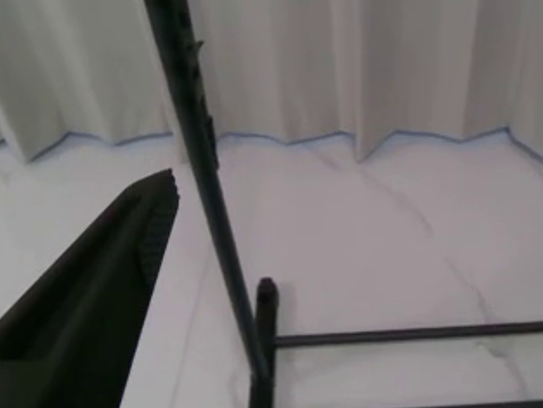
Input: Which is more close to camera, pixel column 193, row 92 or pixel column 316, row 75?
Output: pixel column 193, row 92
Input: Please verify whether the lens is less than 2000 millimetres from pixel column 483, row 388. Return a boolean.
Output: true
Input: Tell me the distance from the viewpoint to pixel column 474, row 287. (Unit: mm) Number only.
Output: 1020
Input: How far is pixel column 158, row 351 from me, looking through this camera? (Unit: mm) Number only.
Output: 1010
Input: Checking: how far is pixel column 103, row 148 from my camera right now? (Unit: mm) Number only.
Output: 1465
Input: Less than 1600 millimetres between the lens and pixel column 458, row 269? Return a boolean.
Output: true
